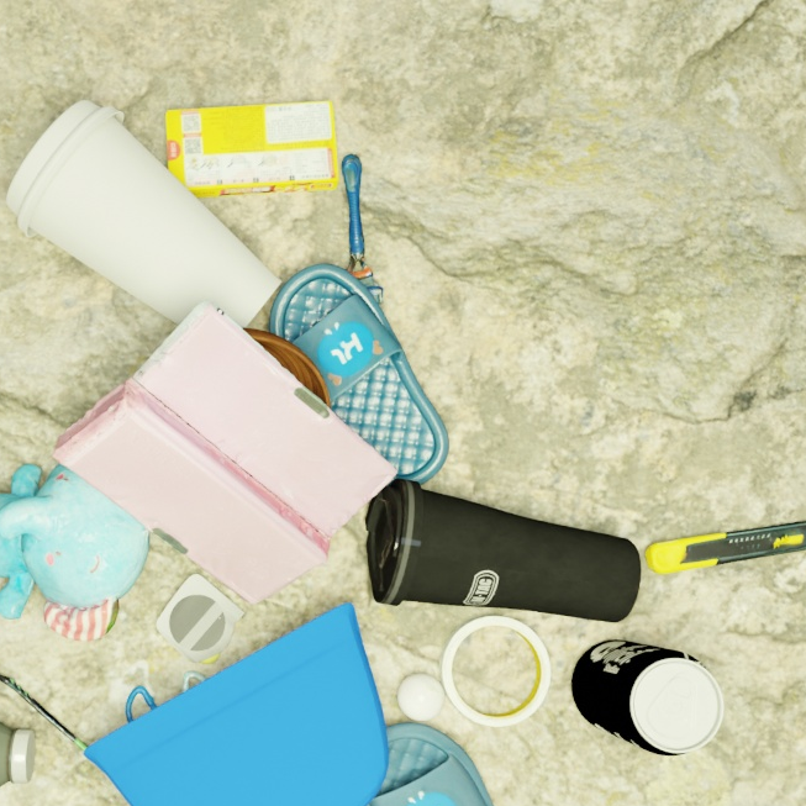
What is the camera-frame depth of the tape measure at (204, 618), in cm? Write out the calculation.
Edge pixels: (171, 597), (228, 644)
True span across the view: about 6.4 cm
Span in the image = sqrt((228 - 171)^2 + (644 - 597)^2) = 74 px
Focal length: about 1130 px
Depth = focal length * true span / span in the image = 1130 * 6.4 / 74 = 97.7 cm
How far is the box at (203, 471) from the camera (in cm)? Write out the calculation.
Edge pixels: (127, 380), (324, 562)
True span across the view: about 21.3 cm
Span in the image = sqrt((324 - 127)^2 + (562 - 380)^2) = 268 px
Depth = focal length * true span / span in the image = 1130 * 21.3 / 268 = 89.8 cm
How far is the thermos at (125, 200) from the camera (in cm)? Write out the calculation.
Edge pixels: (33, 147), (274, 294)
True span across the view: about 24.0 cm
Span in the image = sqrt((274 - 33)^2 + (294 - 147)^2) = 282 px
Depth = focal length * true span / span in the image = 1130 * 24.0 / 282 = 96.2 cm
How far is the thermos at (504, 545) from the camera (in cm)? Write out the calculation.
Edge pixels: (367, 542), (641, 562)
True span across the view: about 23.1 cm
Span in the image = sqrt((641 - 367)^2 + (562 - 542)^2) = 275 px
Depth = focal length * true span / span in the image = 1130 * 23.1 / 275 = 94.9 cm
